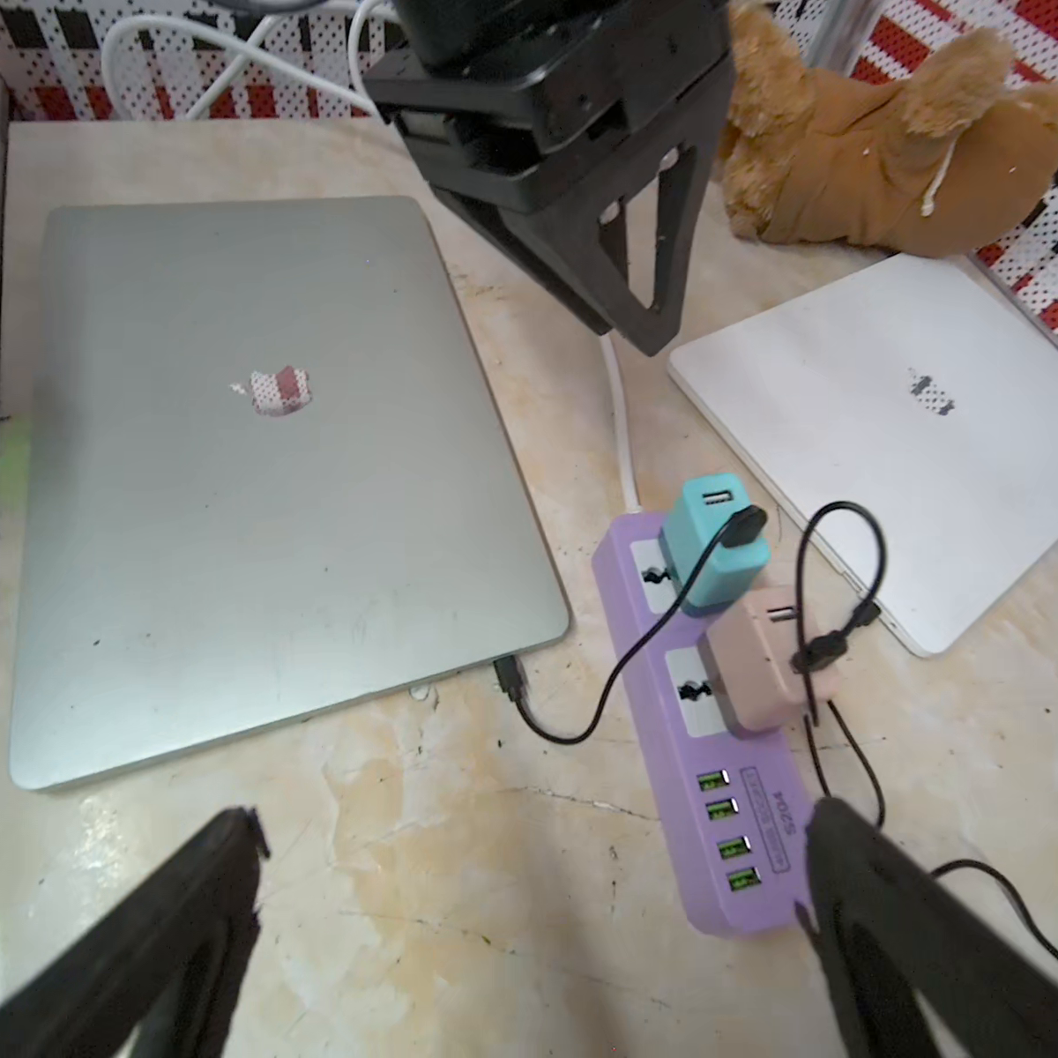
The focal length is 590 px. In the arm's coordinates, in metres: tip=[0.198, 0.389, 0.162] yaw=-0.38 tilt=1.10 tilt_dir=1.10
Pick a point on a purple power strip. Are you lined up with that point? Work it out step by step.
Purple power strip: at (690, 751)
Spot straight below the gripper: (445, 924)
Offset right in the image ≈ 0.088 m
Offset up in the image ≈ 0.054 m
Image right, in the arm's axes = (cos(yaw), sin(yaw)) = (cos(-0.38), sin(-0.38)) = (0.929, -0.371)
Image up, in the arm's axes = (-sin(yaw), cos(yaw)) = (0.371, 0.929)
Move = offset right × image right + offset up × image up = 0.088 × (0.929, -0.371) + 0.054 × (0.371, 0.929) = (0.102, 0.018) m
Target = tip + move = (0.198, 0.389) + (0.102, 0.018) = (0.300, 0.407) m
Length of the move = √(0.102² + 0.018²) = 0.104 m
Lined up (within 0.02 m)? 0.104 ≥ 0.02, so no
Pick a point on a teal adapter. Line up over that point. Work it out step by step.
Teal adapter: at (714, 494)
Spot straight below the gripper: (445, 924)
Offset right in the image ≈ 0.090 m
Offset up in the image ≈ 0.134 m
Image right, in the arm's axes = (cos(yaw), sin(yaw)) = (cos(-0.38), sin(-0.38)) = (0.929, -0.371)
Image up, in the arm's axes = (-sin(yaw), cos(yaw)) = (0.371, 0.929)
Move = offset right × image right + offset up × image up = 0.090 × (0.929, -0.371) + 0.134 × (0.371, 0.929) = (0.133, 0.091) m
Target = tip + move = (0.198, 0.389) + (0.133, 0.091) = (0.331, 0.480) m
Length of the move = √(0.133² + 0.091²) = 0.161 m
Lined up before the move (within 0.02 m)? 0.161 ≥ 0.02, so no
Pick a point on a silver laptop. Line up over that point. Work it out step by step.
Silver laptop: at (285, 548)
Spot straight below the gripper: (445, 924)
Offset right in the image ≈ -0.083 m
Offset up in the image ≈ 0.128 m
Image right, in the arm's axes = (cos(yaw), sin(yaw)) = (cos(-0.38), sin(-0.38)) = (0.929, -0.371)
Image up, in the arm's axes = (-sin(yaw), cos(yaw)) = (0.371, 0.929)
Move = offset right × image right + offset up × image up = -0.083 × (0.929, -0.371) + 0.128 × (0.371, 0.929) = (-0.030, 0.150) m
Target = tip + move = (0.198, 0.389) + (-0.030, 0.150) = (0.168, 0.539) m
Length of the move = √((-0.030)² + 0.150²) = 0.153 m
Lined up before the move (within 0.02 m)? 0.153 ≥ 0.02, so no
